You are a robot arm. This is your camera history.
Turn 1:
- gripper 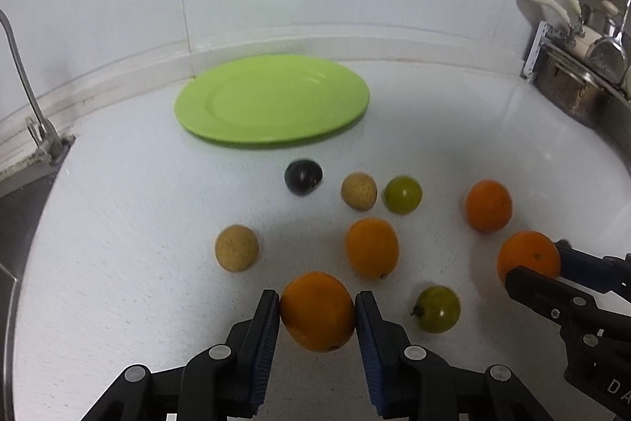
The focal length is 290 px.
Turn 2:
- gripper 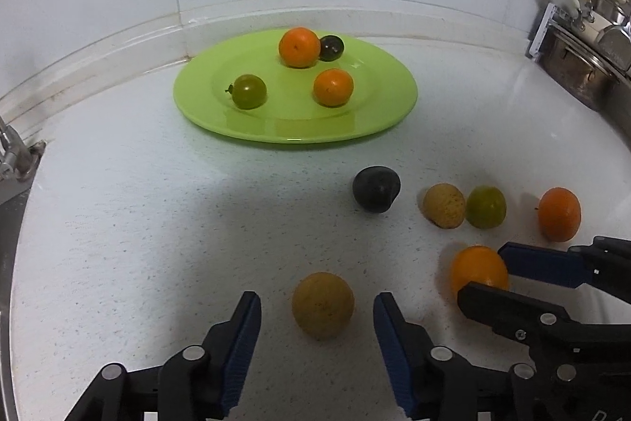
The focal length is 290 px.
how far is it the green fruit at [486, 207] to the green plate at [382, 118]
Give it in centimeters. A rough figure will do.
about 10 cm

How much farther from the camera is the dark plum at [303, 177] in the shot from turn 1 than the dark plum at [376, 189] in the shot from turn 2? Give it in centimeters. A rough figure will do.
5 cm

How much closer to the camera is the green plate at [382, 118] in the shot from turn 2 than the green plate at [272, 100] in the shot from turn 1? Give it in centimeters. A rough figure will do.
11 cm

